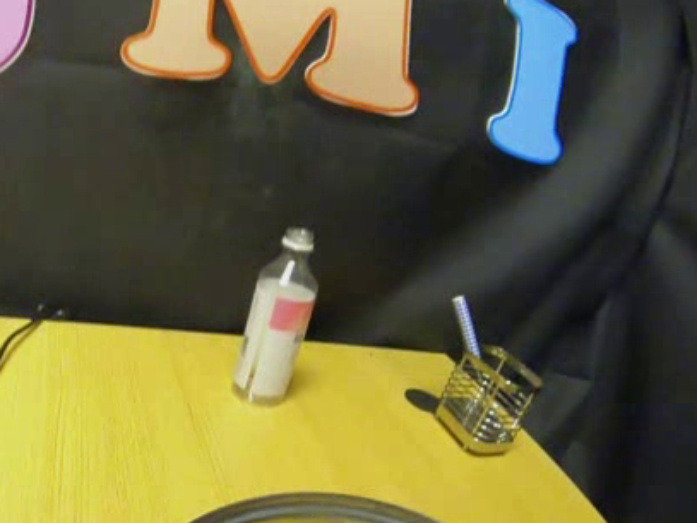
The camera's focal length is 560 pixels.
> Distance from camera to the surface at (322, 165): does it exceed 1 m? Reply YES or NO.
NO
